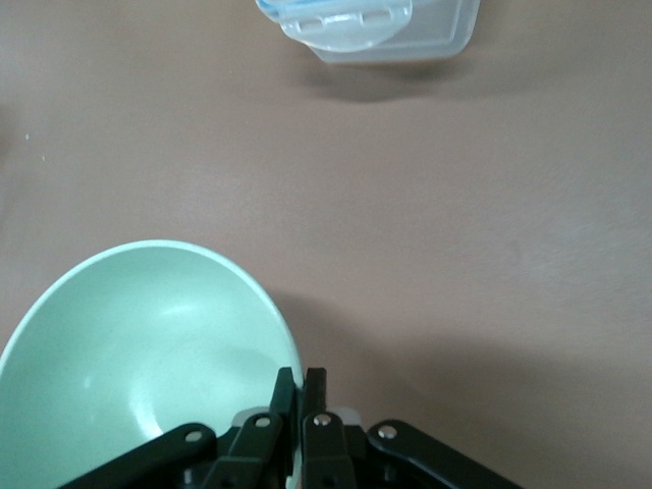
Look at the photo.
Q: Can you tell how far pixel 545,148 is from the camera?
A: 0.222 metres.
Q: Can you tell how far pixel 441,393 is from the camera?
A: 0.231 metres.
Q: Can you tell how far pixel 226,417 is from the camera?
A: 0.203 metres.
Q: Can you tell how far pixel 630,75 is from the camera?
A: 0.208 metres.
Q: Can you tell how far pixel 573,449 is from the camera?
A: 0.198 metres.
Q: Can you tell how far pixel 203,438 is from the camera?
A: 0.108 metres.
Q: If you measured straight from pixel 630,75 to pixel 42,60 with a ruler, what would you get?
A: 0.630 metres.
